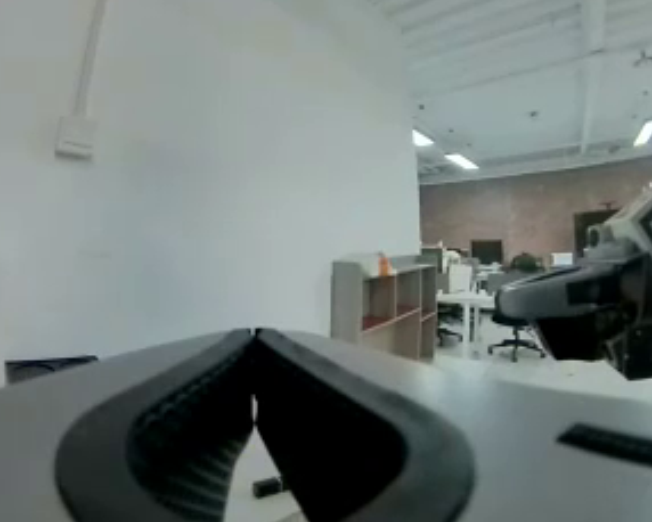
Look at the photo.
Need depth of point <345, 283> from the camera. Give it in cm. 140.2cm.
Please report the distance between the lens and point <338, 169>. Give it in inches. 57.4in.
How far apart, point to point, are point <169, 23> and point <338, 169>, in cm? 90.6cm.
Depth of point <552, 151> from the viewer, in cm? 478.7cm.
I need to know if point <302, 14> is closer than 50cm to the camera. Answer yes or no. No.
